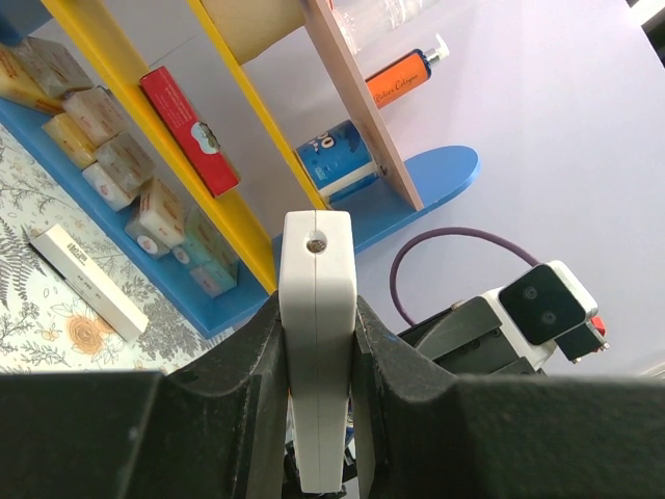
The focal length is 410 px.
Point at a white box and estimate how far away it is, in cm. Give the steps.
Position in the image: (79, 270)
Opposite edges: (44, 233), (140, 335)
Size in the image = √((140 − 44)² + (335 − 233)²) = 140 px
True size ≈ 15.0 cm
Distance from the camera = focal length × true size / size in the image = 410 × 15.0 / 140 = 43.9 cm
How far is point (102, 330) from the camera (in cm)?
45.2
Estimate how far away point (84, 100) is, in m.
0.56
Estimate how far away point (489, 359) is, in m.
0.23
